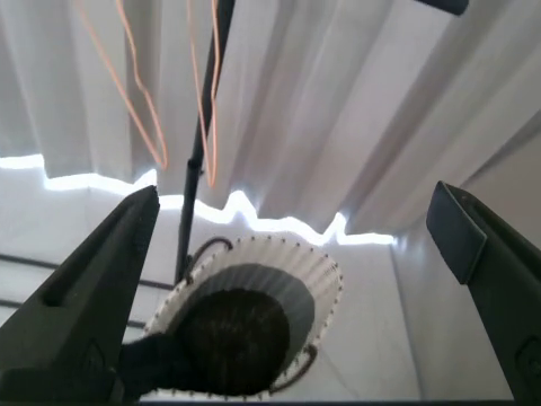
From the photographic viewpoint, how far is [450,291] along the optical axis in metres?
1.275

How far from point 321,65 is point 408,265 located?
0.930 metres

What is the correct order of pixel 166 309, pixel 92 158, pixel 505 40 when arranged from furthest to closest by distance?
pixel 92 158
pixel 505 40
pixel 166 309

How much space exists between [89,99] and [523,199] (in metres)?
1.384

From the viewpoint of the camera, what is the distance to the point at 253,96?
1.053 metres

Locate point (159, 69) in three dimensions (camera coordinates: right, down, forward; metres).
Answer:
(-0.314, -0.376, 1.014)

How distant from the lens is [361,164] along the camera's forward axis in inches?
49.70

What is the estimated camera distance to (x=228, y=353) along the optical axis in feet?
3.756

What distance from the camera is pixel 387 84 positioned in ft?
3.338

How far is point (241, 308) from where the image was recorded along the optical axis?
116.7 cm

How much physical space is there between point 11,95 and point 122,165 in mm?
395

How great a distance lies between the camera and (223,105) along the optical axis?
107.7cm

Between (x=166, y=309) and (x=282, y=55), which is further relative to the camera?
(x=282, y=55)

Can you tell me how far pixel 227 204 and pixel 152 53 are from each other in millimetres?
644

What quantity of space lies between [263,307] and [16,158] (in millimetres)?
1061

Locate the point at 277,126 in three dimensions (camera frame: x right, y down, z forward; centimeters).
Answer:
(2.0, -23.9, 114.5)

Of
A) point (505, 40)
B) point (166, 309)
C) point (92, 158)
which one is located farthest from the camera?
point (92, 158)

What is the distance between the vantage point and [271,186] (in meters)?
1.358

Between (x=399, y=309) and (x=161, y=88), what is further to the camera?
(x=399, y=309)

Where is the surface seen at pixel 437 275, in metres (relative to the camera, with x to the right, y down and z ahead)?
(0.619, 0.269, 1.351)

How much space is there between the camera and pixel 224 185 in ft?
4.423

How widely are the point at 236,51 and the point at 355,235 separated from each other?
3.101 ft

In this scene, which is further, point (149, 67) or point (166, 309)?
point (149, 67)
